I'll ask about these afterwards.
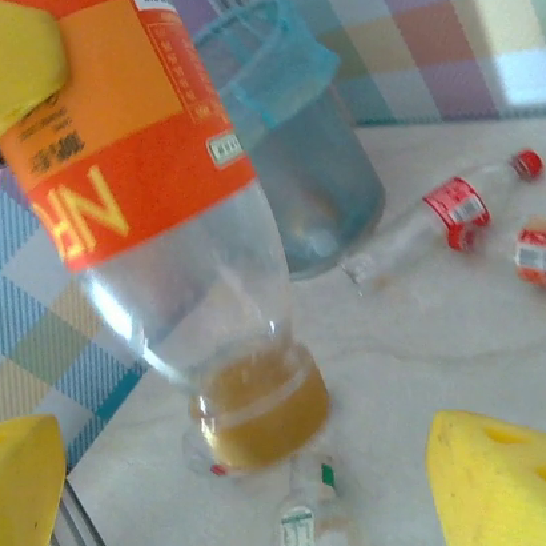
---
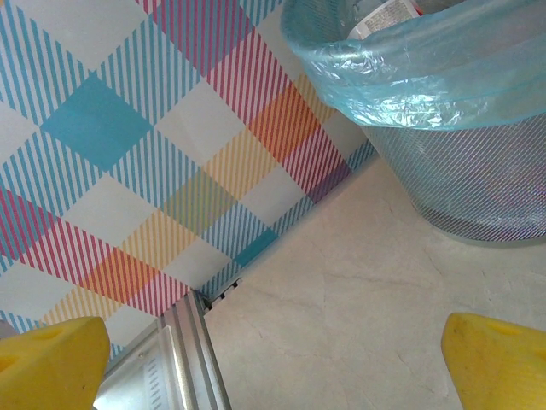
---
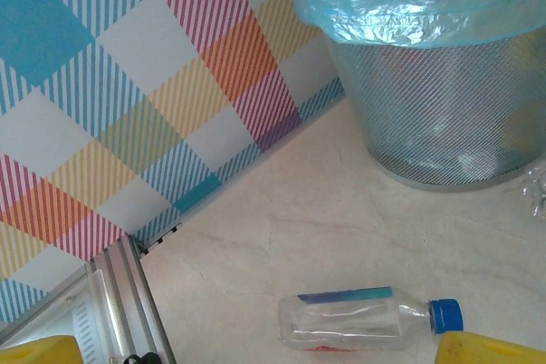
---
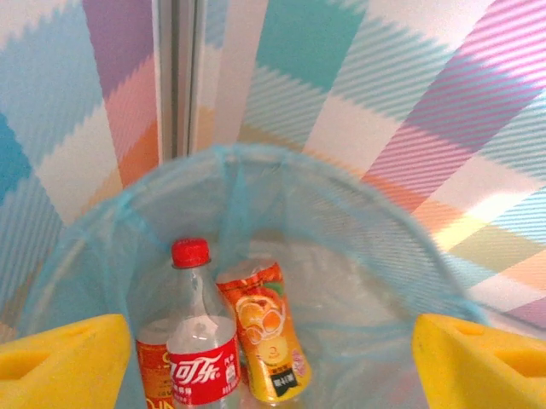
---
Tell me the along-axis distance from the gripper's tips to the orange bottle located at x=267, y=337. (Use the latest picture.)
152 millimetres
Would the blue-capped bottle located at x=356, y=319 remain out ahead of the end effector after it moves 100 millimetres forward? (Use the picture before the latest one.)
yes
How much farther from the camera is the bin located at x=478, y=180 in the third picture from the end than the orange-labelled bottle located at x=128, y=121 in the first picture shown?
154 millimetres
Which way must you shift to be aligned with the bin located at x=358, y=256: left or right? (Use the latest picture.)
right
